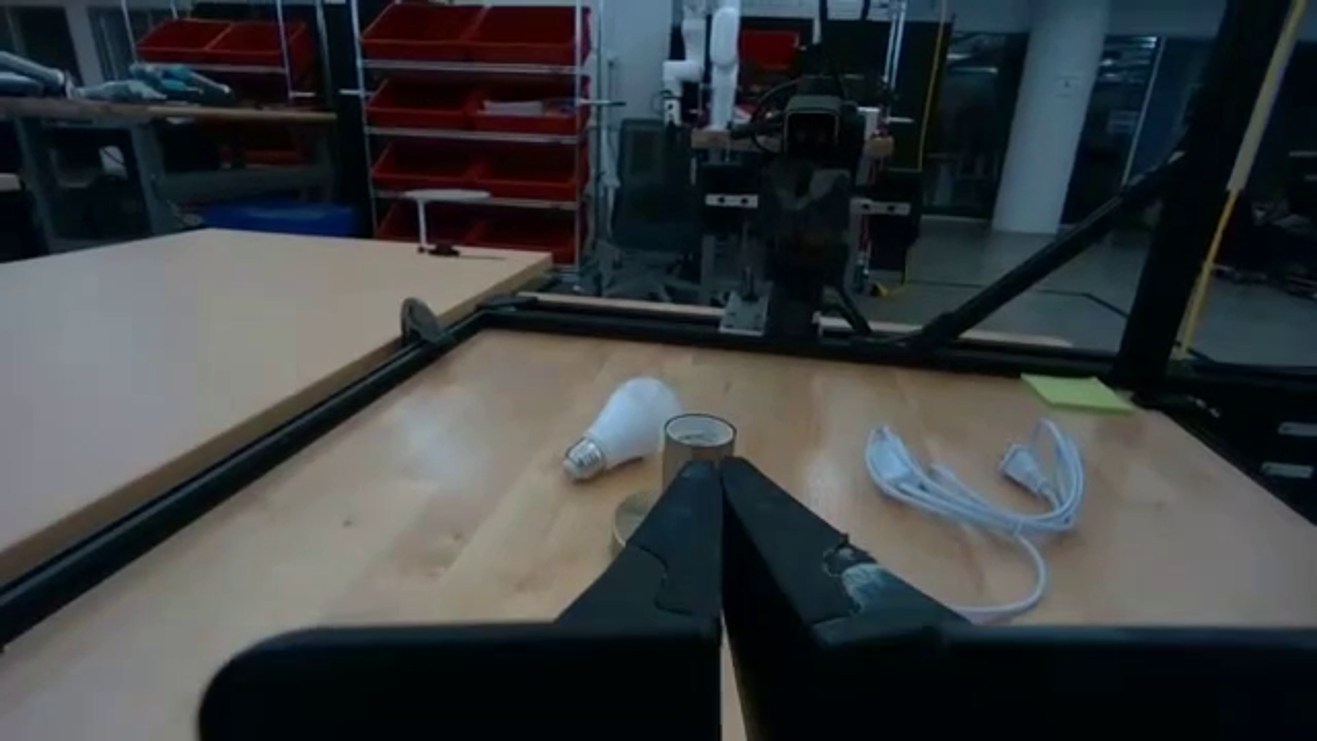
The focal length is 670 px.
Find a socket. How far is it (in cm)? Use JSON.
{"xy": [698, 441], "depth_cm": 36.6}
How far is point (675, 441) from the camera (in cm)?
36.8
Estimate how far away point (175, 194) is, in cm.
323.2
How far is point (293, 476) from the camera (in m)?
0.459
